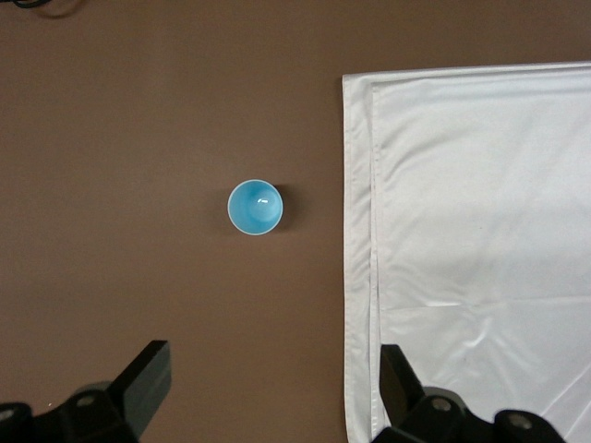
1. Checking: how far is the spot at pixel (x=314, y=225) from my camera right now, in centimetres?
57 centimetres
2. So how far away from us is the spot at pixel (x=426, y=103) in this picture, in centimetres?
54 centimetres
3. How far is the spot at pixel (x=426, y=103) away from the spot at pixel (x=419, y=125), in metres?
0.03 metres
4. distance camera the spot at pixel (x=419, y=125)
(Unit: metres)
0.54 metres
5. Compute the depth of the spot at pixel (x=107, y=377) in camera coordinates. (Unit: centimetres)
62 centimetres
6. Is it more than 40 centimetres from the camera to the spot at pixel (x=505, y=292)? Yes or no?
yes
